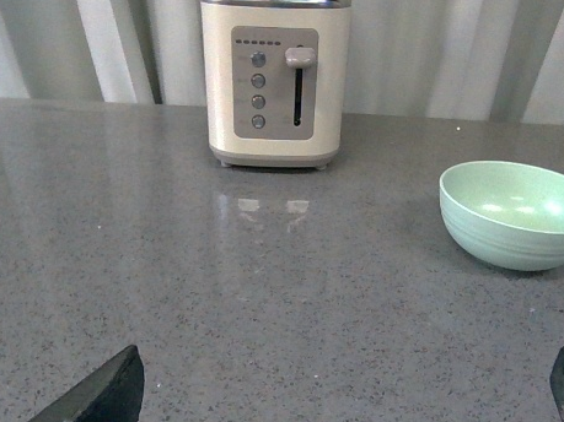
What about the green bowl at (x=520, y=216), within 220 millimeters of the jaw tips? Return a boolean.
False

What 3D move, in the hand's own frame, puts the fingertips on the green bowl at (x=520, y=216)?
Right: 205 millimeters / down: 127 millimeters / forward: 347 millimeters

